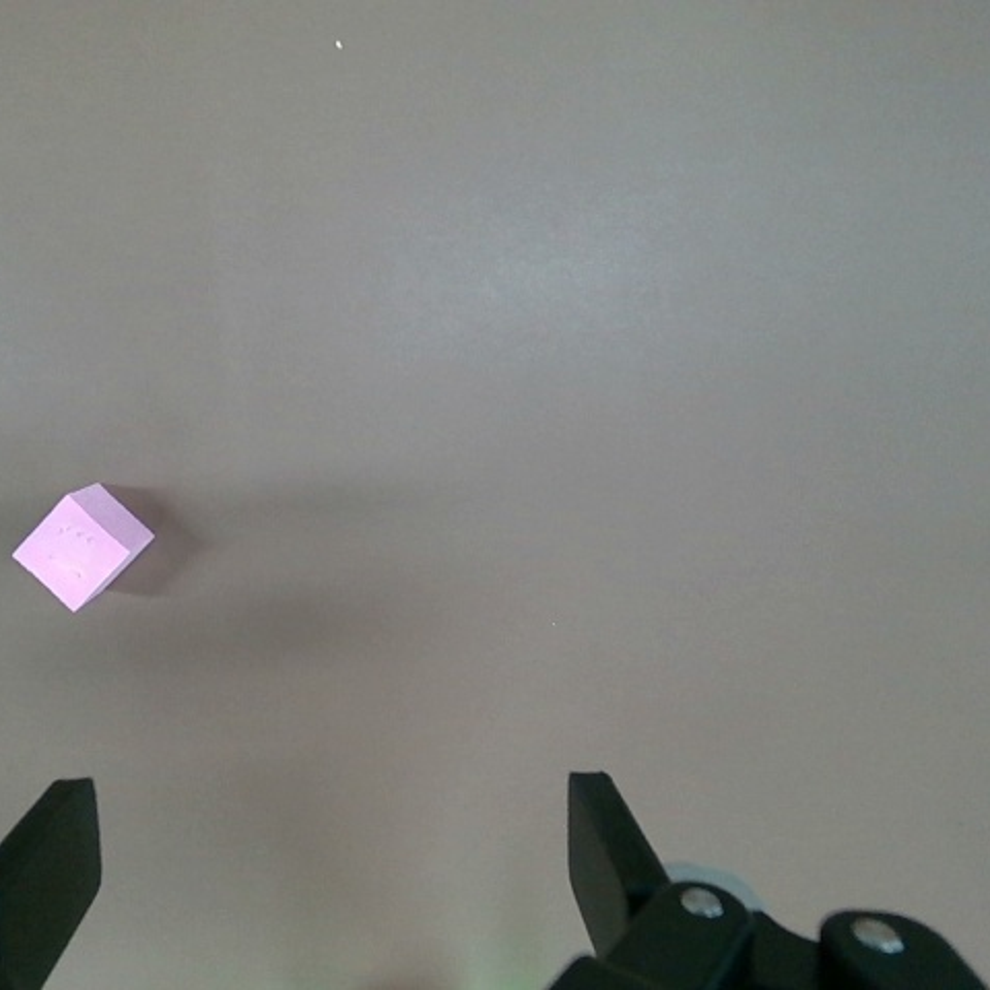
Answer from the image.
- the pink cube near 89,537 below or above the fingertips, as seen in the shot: above
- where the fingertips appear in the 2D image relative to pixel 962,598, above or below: below
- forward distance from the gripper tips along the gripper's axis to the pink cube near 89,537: 0.397 m
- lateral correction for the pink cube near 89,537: left
